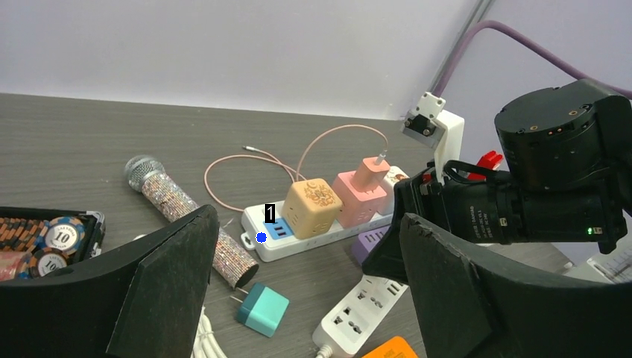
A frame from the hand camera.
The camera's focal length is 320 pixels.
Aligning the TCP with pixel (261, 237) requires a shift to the left.
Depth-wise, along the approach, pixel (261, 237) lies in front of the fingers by 0.128 m.
